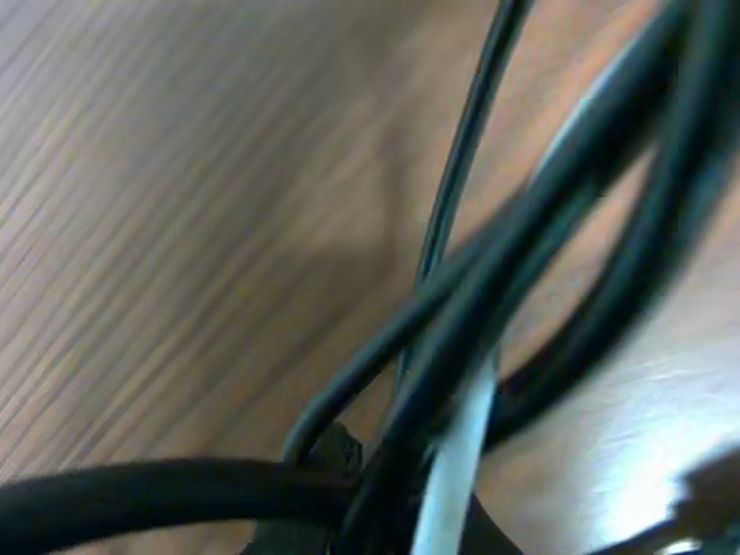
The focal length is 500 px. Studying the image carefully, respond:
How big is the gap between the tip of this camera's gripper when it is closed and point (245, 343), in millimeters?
53

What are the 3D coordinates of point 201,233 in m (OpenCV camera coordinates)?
(-0.046, -0.012, 0.139)

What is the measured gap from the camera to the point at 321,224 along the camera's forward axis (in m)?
0.13

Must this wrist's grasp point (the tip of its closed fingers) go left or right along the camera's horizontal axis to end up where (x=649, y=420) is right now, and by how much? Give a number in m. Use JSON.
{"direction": "right", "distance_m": 0.058}

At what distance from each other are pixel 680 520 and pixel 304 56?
14.3 cm

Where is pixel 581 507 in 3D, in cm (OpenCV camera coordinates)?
(4.6, 5.0, 10.7)

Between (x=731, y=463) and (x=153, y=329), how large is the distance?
14.3 cm

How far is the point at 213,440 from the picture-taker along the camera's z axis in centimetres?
13.2

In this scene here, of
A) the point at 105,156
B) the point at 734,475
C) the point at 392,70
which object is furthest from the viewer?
the point at 105,156

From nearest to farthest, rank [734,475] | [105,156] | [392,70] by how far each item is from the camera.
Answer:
1. [734,475]
2. [392,70]
3. [105,156]

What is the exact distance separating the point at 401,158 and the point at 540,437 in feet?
0.24

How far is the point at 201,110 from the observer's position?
5.62 inches

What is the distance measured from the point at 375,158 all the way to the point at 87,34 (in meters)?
0.10

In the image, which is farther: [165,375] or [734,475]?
[165,375]

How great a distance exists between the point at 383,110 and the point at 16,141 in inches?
4.68

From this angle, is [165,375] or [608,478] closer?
[608,478]

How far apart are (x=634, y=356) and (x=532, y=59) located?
7.4 centimetres

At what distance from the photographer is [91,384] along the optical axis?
0.14 meters

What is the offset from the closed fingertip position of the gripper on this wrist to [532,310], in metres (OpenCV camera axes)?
(0.037, -0.026, 0.025)

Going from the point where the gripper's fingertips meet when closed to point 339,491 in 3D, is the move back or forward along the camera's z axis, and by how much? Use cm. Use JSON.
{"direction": "back", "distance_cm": 2.6}

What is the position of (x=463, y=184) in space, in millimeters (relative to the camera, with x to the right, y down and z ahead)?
(23, -23, 121)

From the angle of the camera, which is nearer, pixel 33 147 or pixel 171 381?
pixel 171 381

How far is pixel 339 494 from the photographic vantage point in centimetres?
6.9

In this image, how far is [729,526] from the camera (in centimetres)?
9.9

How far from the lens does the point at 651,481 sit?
104 millimetres

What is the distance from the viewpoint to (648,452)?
0.10m

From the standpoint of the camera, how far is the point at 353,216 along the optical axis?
0.13 m
